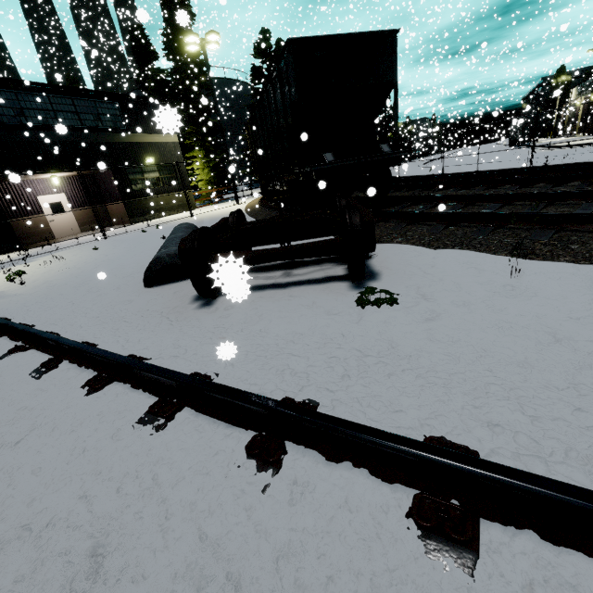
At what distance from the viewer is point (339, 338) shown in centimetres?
272

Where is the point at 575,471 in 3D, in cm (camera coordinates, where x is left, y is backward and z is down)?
(-117, -124, 73)

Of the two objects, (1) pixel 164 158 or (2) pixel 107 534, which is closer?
(2) pixel 107 534

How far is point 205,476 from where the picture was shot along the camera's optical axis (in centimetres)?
149

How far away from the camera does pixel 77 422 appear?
2053 millimetres

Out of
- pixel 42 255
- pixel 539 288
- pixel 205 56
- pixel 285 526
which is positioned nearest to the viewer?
pixel 285 526

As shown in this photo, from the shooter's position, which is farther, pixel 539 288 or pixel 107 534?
pixel 539 288

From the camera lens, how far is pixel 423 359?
2244 mm

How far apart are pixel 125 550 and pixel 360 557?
0.98m

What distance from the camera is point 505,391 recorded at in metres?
1.82

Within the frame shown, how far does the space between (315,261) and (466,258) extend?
230 centimetres

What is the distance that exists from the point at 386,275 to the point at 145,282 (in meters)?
4.09

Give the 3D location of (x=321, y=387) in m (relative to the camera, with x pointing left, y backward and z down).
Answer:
(-0.17, -1.98, 0.61)

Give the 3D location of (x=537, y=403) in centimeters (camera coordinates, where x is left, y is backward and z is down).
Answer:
(-137, -168, 61)

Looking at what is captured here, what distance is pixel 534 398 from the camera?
1.72 metres

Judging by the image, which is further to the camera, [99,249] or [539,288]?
[99,249]

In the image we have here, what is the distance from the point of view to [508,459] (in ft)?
4.41

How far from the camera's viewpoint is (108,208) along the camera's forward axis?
20.4 metres

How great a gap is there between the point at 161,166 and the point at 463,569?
1005 inches

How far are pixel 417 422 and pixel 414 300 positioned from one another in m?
1.84

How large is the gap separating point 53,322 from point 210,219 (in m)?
12.1

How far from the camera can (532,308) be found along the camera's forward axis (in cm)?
271

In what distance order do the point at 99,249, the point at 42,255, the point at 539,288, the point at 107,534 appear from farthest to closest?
the point at 42,255 > the point at 99,249 > the point at 539,288 > the point at 107,534
